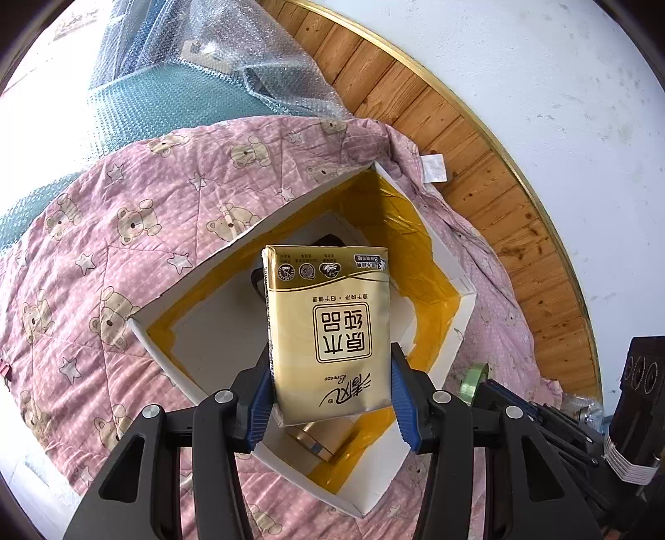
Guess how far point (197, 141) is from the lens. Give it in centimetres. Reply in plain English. In camera coordinates, point (197, 141) has a depth of 27.9 centimetres.
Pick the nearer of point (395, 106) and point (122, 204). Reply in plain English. Of point (122, 204) and point (395, 106), the one nearer the lens is point (122, 204).
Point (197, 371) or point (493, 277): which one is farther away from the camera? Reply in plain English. Between point (197, 371) and point (493, 277), the object deeper in the scene is point (493, 277).
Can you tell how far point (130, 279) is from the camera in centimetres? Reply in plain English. The photo places point (130, 279) at a depth of 21.3 centimetres.
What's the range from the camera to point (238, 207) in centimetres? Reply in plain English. The camera is separated from point (238, 207) by 30.5 centimetres.
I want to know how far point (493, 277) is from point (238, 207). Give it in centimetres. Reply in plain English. In the real scene, point (493, 277) and point (238, 207) are separated by 55.5 centimetres, point to point.
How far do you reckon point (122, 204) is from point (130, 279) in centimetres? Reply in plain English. Between point (122, 204) and point (130, 279), the distance is 11.0 centimetres.
